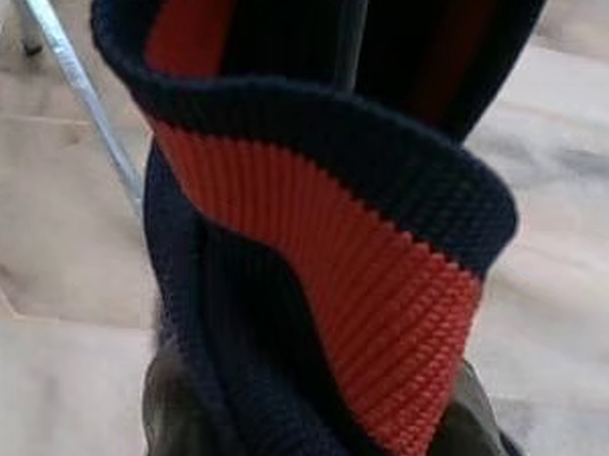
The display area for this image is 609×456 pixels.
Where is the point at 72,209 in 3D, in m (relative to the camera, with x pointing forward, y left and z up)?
(0.987, 0.280, 0.022)

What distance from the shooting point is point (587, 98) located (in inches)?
42.47

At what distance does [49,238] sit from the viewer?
3.153ft

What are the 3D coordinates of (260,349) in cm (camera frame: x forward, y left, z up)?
(6.2, 0.3, -0.9)

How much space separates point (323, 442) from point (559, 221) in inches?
37.38

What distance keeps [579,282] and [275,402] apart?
90.6cm

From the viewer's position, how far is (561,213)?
3.179 ft

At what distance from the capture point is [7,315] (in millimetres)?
895

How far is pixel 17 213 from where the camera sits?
3.238ft

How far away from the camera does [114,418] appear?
81.8cm

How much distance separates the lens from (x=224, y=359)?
0.06 m

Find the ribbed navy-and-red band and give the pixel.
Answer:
(370, 276)

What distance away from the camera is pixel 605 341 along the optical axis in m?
0.87
